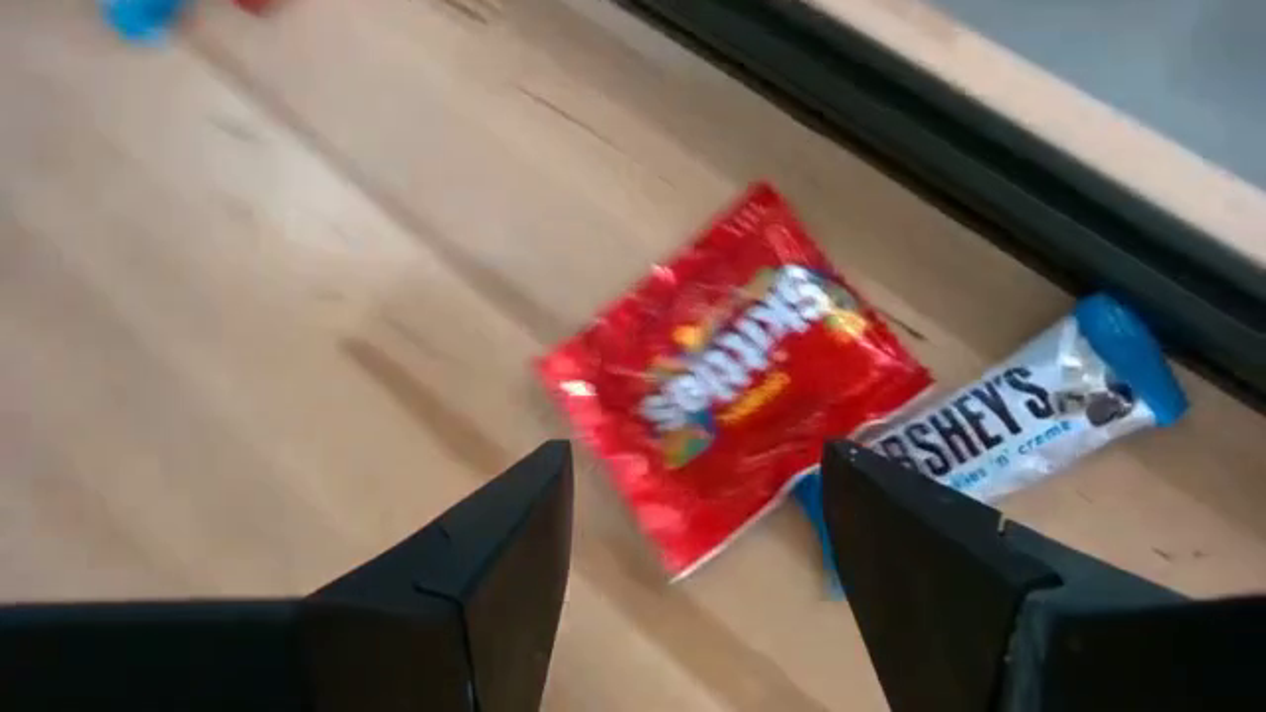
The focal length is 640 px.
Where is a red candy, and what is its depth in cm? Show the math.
Pixel: (736, 376)
Edge pixels: (609, 466), (847, 283)
Size in the image = √((847 − 609)² + (466 − 283)²) = 300 px
Real size ≈ 8.1 cm
Depth = focal length × real size ÷ size in the image = 640 × 8.1 ÷ 300 = 17.3 cm
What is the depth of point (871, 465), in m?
0.093
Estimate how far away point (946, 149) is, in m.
0.156
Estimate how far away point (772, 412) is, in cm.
16.7
